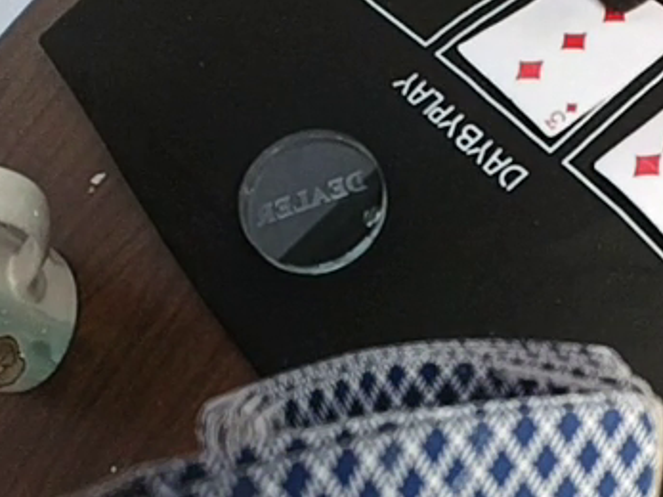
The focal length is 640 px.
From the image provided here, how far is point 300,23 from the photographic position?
0.977 ft

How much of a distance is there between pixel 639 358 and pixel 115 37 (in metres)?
0.298

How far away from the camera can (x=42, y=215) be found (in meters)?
0.203

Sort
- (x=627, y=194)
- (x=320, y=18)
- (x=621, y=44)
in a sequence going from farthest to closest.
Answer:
(x=320, y=18)
(x=621, y=44)
(x=627, y=194)

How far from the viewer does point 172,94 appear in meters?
0.303

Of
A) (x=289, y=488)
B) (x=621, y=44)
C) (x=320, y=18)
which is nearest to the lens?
(x=289, y=488)

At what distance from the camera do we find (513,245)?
0.235 metres

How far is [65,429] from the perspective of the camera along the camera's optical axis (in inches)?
10.76

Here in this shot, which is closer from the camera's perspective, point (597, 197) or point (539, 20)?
point (597, 197)

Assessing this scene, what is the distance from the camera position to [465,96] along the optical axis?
26.3 cm

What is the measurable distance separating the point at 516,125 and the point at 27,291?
0.693 feet

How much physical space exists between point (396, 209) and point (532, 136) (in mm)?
63

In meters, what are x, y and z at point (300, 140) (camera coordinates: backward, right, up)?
(-0.267, -0.013, 0.045)

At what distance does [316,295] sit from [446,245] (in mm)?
54

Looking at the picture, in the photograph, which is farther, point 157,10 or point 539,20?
point 157,10

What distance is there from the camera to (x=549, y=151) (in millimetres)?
244

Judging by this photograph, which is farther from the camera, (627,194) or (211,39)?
(211,39)

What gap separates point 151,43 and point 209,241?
12.1 cm

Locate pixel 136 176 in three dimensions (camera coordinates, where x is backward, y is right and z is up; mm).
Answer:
(-294, -92, 34)

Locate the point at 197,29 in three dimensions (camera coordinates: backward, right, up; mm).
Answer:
(-312, -70, 111)

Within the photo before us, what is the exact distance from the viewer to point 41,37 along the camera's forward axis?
343 mm

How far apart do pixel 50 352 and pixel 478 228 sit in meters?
0.197

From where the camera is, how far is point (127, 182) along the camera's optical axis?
0.307 metres
